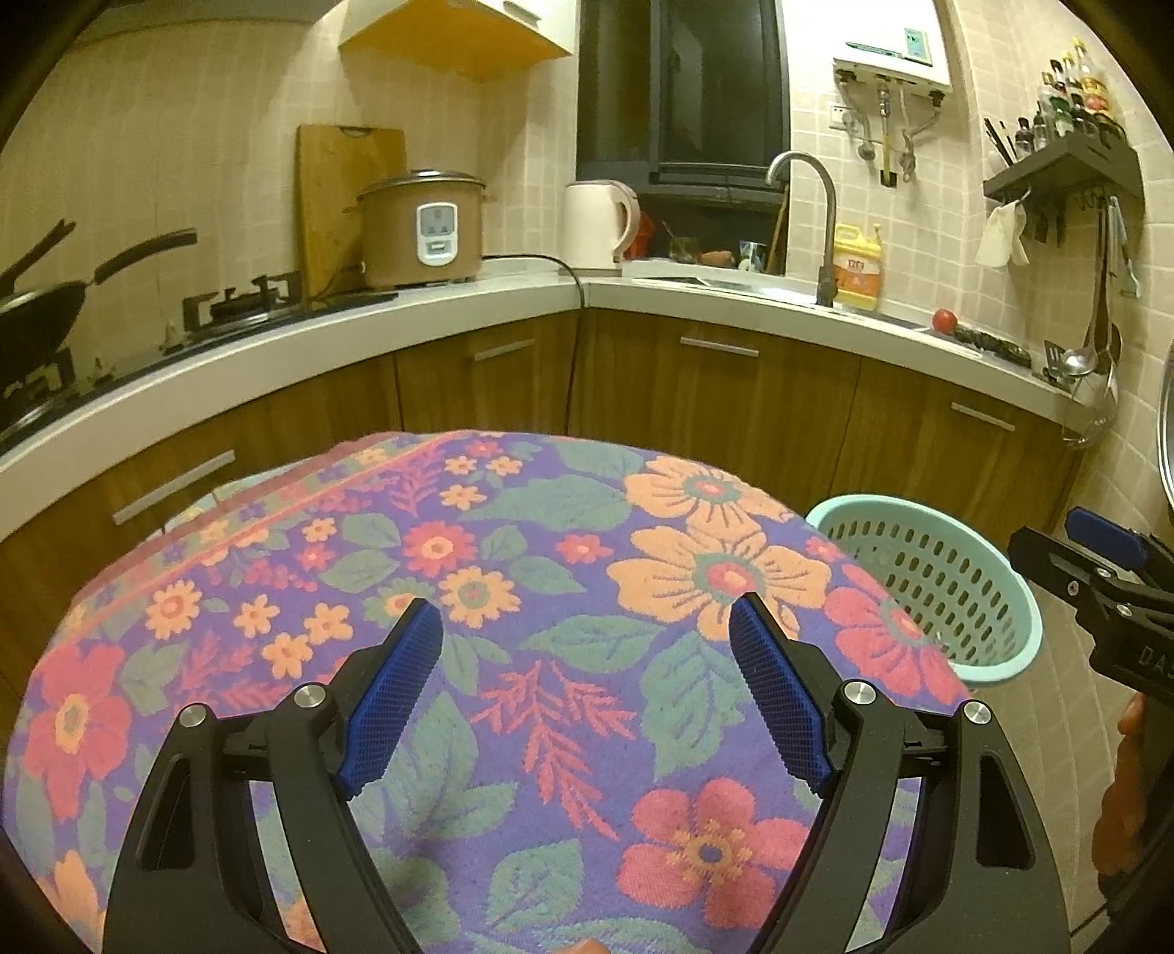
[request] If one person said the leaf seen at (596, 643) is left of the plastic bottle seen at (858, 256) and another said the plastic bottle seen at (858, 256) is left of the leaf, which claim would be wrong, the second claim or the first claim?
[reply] the second claim
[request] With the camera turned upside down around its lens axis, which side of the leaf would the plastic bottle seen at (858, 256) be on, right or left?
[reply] left
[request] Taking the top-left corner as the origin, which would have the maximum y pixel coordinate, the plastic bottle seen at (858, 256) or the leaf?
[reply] the leaf
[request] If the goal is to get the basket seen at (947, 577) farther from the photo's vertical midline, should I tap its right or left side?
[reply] left
